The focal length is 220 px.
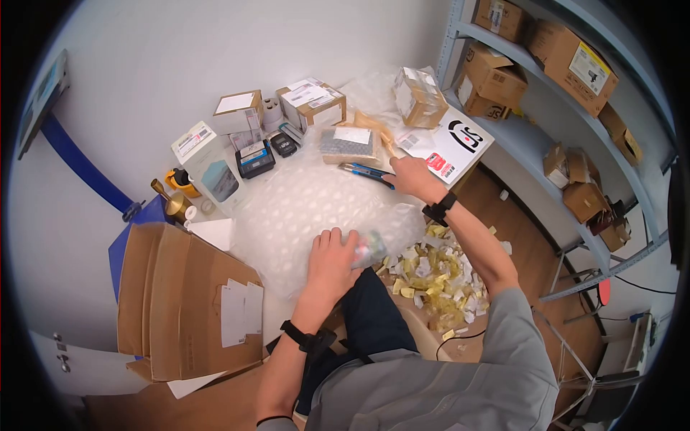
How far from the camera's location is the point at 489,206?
1.354 meters

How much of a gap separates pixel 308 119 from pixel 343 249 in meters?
0.411

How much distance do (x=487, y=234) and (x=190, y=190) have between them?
746 millimetres

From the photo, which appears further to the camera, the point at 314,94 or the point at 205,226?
the point at 314,94

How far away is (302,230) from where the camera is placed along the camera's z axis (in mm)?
521

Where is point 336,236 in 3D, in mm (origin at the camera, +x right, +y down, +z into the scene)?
(-21, 42, 424)

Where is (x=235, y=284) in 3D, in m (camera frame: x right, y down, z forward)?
(-0.194, 0.121, 0.335)

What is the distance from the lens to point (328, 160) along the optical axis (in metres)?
0.597

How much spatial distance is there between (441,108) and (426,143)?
0.411ft

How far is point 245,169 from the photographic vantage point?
560 mm

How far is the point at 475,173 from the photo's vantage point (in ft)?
4.731

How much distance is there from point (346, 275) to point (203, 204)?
1.526 feet

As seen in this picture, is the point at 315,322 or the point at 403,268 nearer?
the point at 315,322

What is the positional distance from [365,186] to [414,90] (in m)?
0.323

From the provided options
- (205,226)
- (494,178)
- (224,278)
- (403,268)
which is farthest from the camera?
(494,178)

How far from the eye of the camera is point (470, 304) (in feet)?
3.425

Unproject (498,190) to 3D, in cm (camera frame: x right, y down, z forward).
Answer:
(116.8, -18.5, 141.9)

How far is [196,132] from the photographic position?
35.3 centimetres

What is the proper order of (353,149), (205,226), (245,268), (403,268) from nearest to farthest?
(245,268)
(205,226)
(353,149)
(403,268)

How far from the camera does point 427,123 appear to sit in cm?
63.2

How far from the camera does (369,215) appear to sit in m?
0.537

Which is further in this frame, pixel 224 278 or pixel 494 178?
pixel 494 178

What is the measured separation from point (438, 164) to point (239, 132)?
0.593 m
